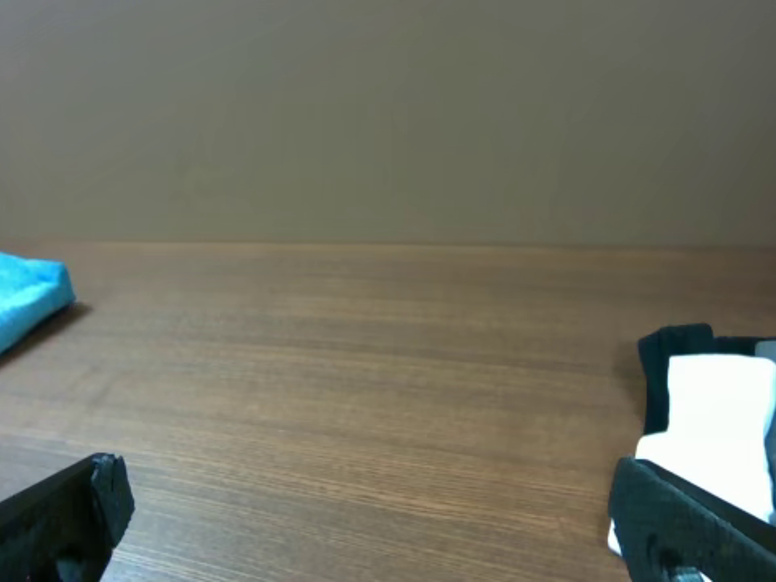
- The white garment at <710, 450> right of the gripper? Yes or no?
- Yes
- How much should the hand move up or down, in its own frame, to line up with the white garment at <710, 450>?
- In the gripper's frame, the vertical correction needed to align with the white garment at <710, 450> is 0.126 m down.
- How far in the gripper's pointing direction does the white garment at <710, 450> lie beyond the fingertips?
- For the fingertips to be even with the white garment at <710, 450>, the arm must advance 0.151 m.
